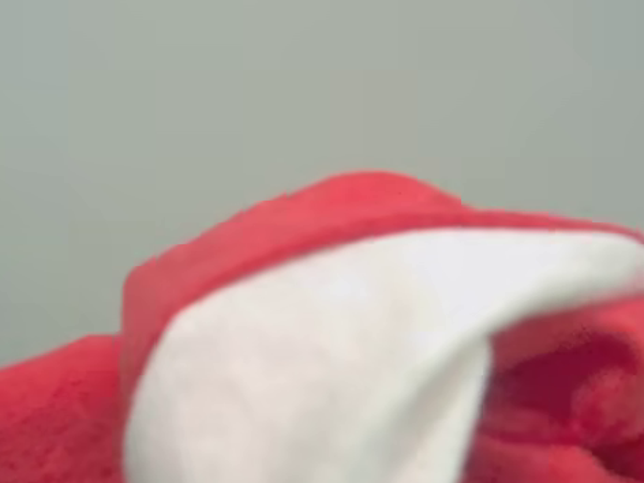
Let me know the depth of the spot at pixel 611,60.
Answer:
55.5 centimeters
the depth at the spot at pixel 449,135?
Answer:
59.9 centimeters
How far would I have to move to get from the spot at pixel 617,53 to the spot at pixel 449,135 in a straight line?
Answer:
13.7 centimeters
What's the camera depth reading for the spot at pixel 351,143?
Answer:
62.0 centimeters
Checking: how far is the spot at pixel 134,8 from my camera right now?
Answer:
61.5 centimeters
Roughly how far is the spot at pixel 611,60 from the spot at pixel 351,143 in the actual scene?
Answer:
21.3 centimeters
